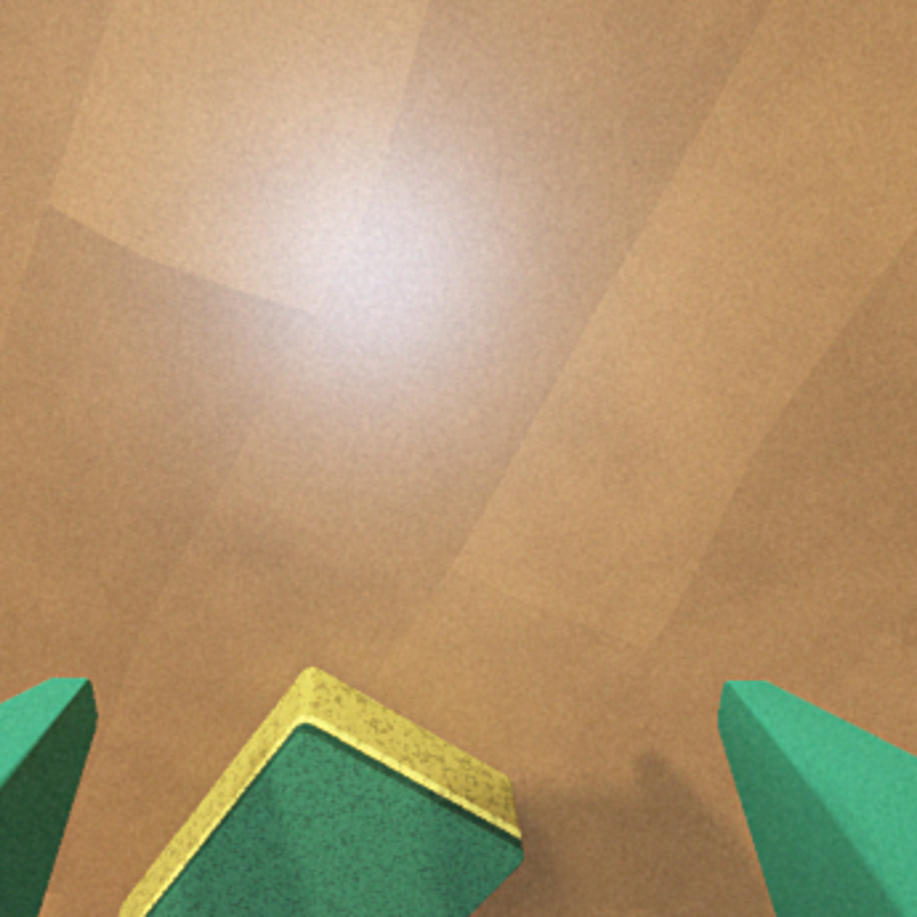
Q1. Determine the axial distance between the fingertips and the sponge at pixel [312, 881].
A1. Around 62 mm to go.

Q2. how far left-right is the sponge at pixel [312, 881] relative to the hand
A2. Just about 22 mm left.

Q3. Fingertips: closer than 240 mm to the surface at [147, 580]?
A3. Yes

Q4. In gripper-forward terms, how far away is the surface at [91, 602] from the tips?
A4. 92 mm or so.

